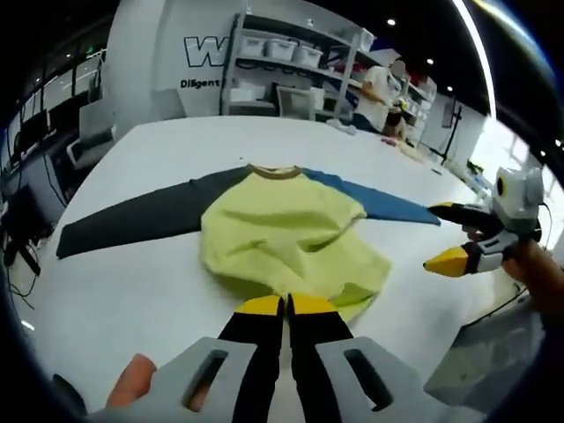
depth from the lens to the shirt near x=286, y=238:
23.5cm
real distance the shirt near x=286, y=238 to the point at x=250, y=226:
6.8cm
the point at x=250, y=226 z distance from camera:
27.5cm
